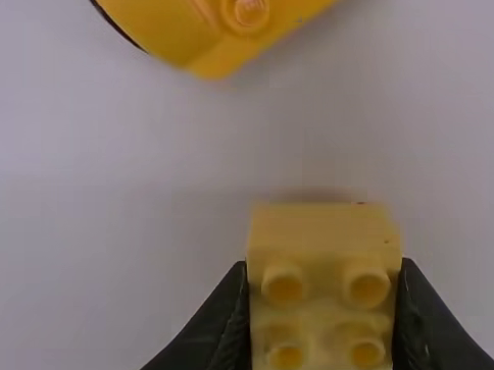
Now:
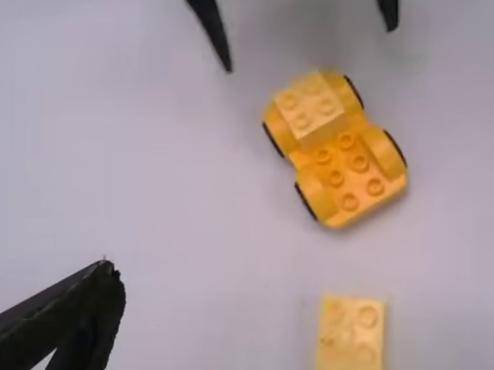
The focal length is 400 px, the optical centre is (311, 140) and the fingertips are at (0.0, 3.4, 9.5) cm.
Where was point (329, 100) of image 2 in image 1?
out of view
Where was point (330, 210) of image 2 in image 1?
[191, 41]
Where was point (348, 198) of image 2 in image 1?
out of view
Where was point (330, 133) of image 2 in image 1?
out of view
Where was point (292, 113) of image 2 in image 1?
out of view
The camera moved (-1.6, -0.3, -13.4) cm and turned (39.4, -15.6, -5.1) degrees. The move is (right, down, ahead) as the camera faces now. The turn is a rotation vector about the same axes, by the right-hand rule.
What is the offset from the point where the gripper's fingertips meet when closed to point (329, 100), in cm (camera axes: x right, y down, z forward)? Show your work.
Same point in image 1: out of view, so can't triangulate
Depth ≈ 22.8 cm
Right of the camera = (x − centre x) × depth / focal length = (329 − 311) × 22.8 / 400 = 1.0 cm
Down from the camera = (y − centre y) × depth / focal length = (100 − 140) × 22.8 / 400 = -2.3 cm
From the fingertips = (right, down, depth) − fingertips = (1.0, -2.3, 22.8) − (0.0, 3.4, 9.5) = (1.0, -5.7, 13.3) cm
Would closing now pinch that exact spot? no
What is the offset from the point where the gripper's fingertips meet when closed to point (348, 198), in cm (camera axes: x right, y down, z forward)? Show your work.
Same point in image 1: out of view, so can't triangulate
Depth ≈ 21.9 cm
Right of the camera = (x − centre x) × depth / focal length = (348 − 311) × 21.9 / 400 = 2.0 cm
Down from the camera = (y − centre y) × depth / focal length = (198 − 140) × 21.9 / 400 = 3.2 cm
From the fingertips = (right, down, depth) − fingertips = (2.0, 3.2, 21.9) − (0.0, 3.4, 9.5) = (2.0, -0.2, 12.4) cm
Would closing now pinch that exact spot? no
